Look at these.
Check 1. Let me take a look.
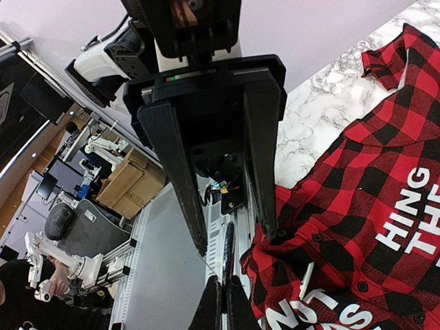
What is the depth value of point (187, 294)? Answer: 0.444 m
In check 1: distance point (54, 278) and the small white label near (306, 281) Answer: 0.931 m
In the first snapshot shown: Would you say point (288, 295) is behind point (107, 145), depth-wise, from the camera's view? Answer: no
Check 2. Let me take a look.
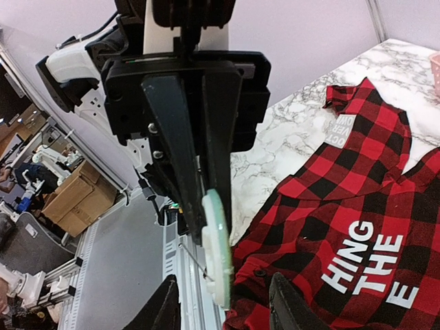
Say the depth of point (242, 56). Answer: 0.133 m
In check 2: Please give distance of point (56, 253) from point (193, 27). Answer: 1.618 m
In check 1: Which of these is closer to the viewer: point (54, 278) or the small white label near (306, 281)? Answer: the small white label near (306, 281)
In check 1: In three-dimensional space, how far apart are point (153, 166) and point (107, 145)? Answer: 0.549 m
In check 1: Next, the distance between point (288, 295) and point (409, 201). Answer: 0.182 m
